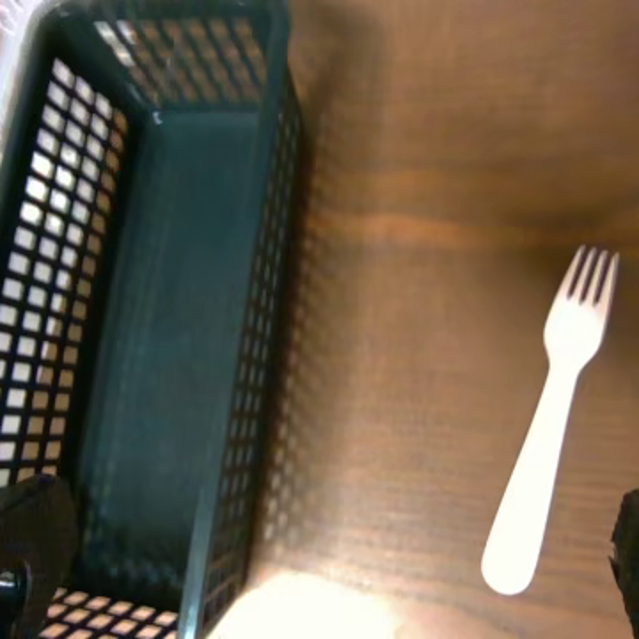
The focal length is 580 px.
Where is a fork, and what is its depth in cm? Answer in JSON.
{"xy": [579, 311], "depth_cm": 27.2}
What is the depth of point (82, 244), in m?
0.302
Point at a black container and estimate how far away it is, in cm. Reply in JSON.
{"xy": [105, 391], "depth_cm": 31.3}
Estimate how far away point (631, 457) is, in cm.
25.8
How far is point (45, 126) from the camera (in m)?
0.271
